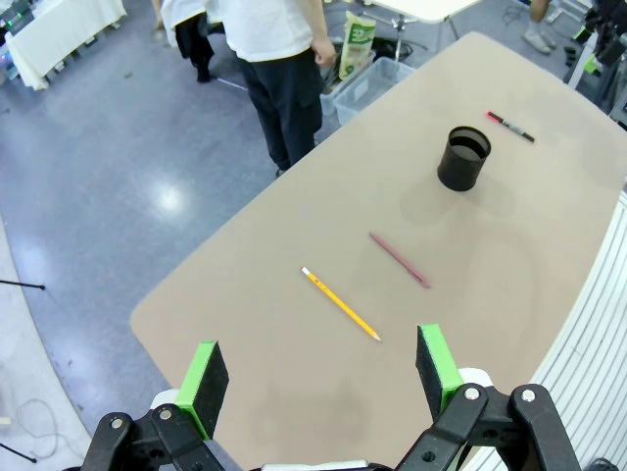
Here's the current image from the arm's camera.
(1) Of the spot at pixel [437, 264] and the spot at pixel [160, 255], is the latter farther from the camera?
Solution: Yes
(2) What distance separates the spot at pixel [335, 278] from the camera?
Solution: 0.61 m
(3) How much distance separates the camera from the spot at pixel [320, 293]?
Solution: 0.60 m
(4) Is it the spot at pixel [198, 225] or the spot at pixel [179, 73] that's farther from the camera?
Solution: The spot at pixel [179, 73]
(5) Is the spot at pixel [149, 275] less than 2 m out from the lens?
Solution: Yes
